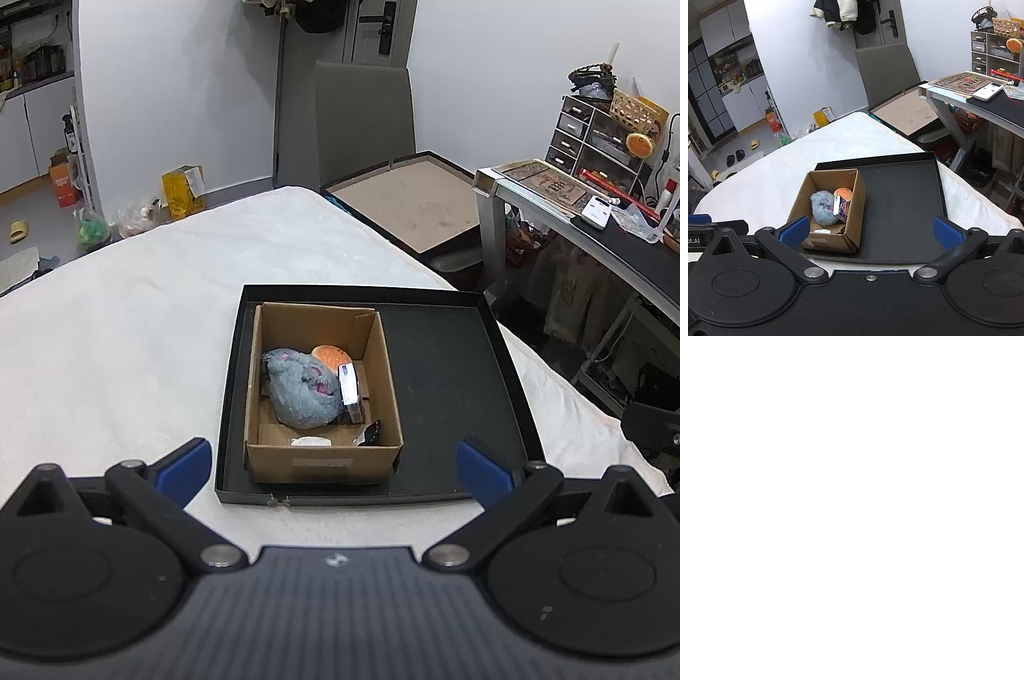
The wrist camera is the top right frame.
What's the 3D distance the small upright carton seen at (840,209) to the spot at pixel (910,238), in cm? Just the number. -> 17.6
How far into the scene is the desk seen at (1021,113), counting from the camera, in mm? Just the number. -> 308
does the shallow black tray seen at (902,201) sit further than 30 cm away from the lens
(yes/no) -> Yes.
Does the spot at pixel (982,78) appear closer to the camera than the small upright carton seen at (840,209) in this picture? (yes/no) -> No.
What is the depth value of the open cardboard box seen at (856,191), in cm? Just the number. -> 44.6
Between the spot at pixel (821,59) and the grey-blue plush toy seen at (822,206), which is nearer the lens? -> grey-blue plush toy seen at (822,206)
